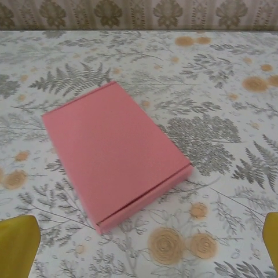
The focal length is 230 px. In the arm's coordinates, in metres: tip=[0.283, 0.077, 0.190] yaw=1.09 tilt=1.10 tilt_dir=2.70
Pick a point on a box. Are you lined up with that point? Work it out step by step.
Box: at (113, 152)
Where the gripper would land if it went straight down: (163, 277)
Gap right in the image ≈ -0.056 m
Gap up in the image ≈ 0.139 m
Image right, in the arm's axes = (cos(yaw), sin(yaw)) = (cos(1.09), sin(1.09)) = (0.462, 0.887)
Image up, in the arm's axes = (-sin(yaw), cos(yaw)) = (-0.887, 0.462)
Move = gap right * image right + gap up * image up = -0.056 * (0.462, 0.887) + 0.139 * (-0.887, 0.462) = (-0.149, 0.015) m
New position = tip + move = (0.283, 0.077) + (-0.149, 0.015) = (0.134, 0.092) m
Length of the move = sqrt((-0.149)^2 + 0.015^2) = 0.150 m
Lined up (within 0.02 m)? 0.150 >= 0.02, so no
